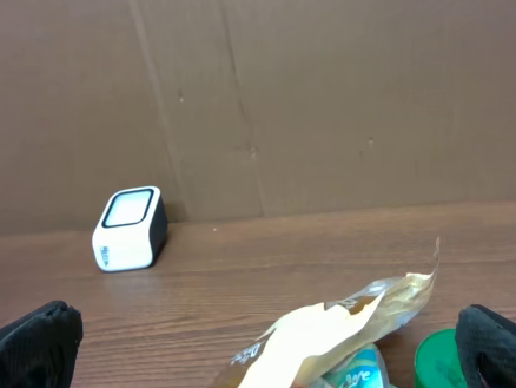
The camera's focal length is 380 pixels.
Is the packet seen at (319, 333) inside 0.34 m of the manipulator's finger tips?
yes
